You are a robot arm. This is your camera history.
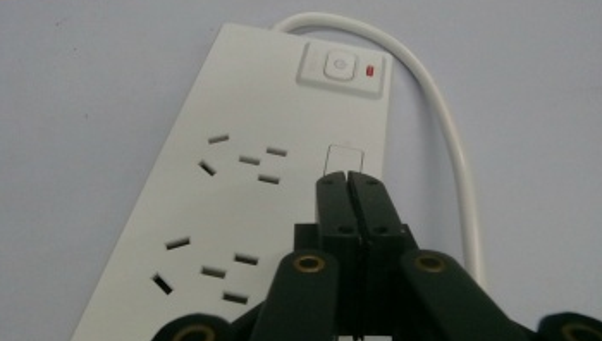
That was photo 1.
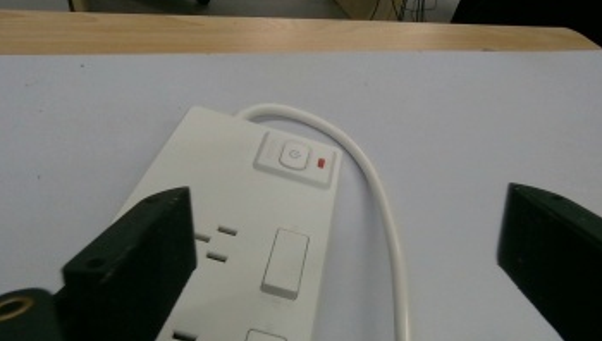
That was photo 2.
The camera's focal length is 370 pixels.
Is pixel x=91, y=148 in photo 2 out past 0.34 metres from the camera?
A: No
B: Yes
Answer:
A
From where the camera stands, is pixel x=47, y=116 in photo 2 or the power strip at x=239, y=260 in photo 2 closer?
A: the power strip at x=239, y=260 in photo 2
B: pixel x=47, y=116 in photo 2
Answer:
A
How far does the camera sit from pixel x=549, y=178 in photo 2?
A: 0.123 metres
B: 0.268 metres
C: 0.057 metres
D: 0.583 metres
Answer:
B
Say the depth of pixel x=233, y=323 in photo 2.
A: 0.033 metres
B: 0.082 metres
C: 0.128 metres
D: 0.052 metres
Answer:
C
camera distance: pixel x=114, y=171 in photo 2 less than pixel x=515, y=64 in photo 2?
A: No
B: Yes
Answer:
B
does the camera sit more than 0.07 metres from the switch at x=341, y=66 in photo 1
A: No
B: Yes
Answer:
B
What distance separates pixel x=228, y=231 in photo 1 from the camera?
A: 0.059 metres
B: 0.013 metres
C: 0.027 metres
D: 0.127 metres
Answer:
D
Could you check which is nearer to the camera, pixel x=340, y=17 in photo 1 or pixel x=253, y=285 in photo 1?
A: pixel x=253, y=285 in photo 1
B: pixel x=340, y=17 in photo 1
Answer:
A
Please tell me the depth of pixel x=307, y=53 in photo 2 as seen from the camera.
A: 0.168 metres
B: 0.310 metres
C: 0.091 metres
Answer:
B
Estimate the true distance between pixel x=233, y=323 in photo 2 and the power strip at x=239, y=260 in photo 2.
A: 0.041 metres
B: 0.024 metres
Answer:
B
